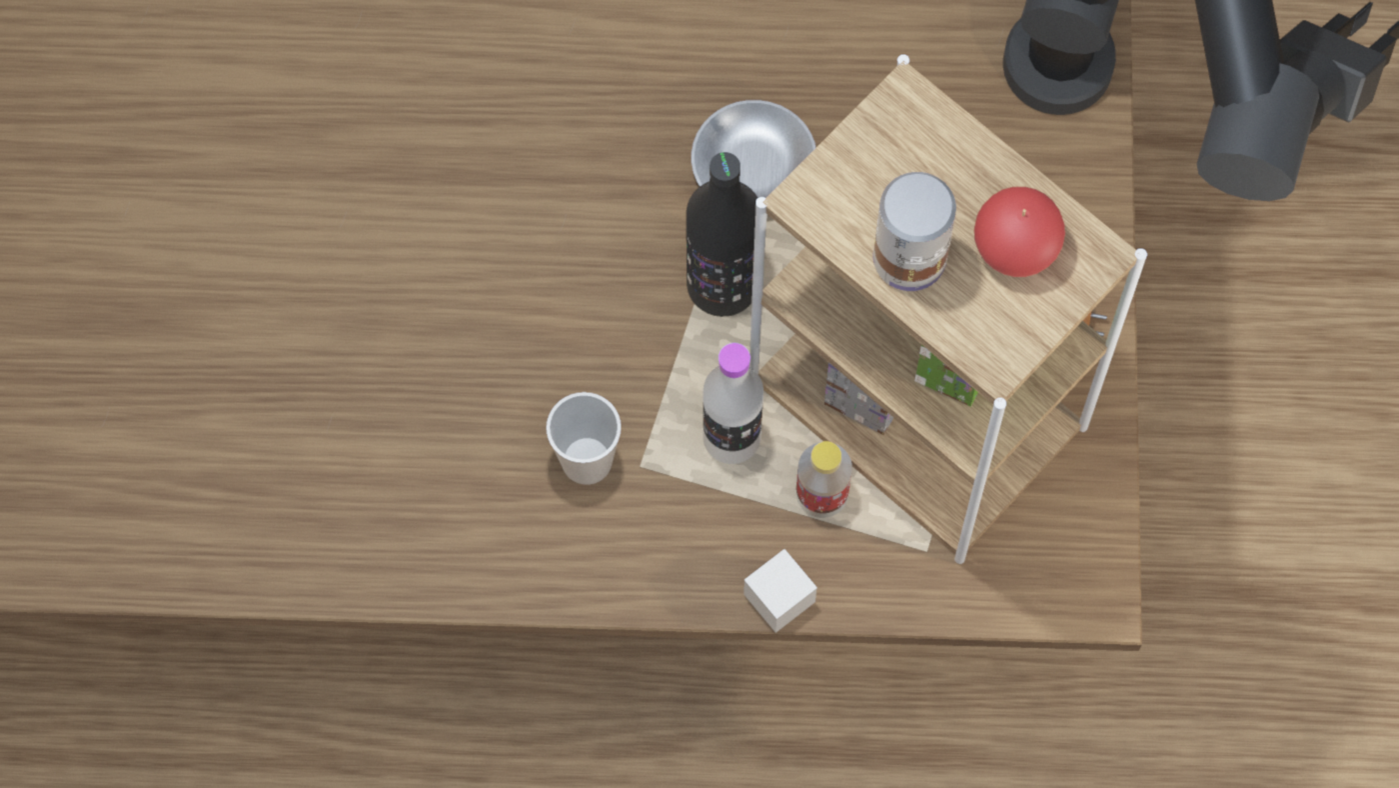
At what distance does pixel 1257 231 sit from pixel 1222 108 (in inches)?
46.24

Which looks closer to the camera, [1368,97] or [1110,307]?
[1368,97]

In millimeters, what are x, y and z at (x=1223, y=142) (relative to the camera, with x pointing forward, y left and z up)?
(2923, -472, 226)

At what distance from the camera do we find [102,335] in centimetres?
338.6

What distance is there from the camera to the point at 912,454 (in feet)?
10.90

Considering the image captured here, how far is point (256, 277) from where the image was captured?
11.183 ft

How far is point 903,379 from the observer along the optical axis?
3.11 meters

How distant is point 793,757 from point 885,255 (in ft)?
3.81

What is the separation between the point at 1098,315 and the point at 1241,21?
52.6cm

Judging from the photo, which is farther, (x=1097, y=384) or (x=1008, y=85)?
(x=1008, y=85)

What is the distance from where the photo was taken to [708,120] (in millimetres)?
3441

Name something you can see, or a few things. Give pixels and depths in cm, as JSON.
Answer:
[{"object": "can", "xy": [913, 231], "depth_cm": 278.6}, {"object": "bottle", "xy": [721, 240], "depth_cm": 320.9}]

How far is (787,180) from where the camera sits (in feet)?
9.63

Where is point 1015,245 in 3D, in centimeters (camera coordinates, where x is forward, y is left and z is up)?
(284.2, -27.7, 13.0)

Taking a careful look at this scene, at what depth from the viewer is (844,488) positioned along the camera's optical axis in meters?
3.25

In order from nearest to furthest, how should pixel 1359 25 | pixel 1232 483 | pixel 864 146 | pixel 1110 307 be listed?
pixel 864 146
pixel 1359 25
pixel 1110 307
pixel 1232 483

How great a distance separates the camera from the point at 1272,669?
3903mm

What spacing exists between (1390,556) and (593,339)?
44.74 inches
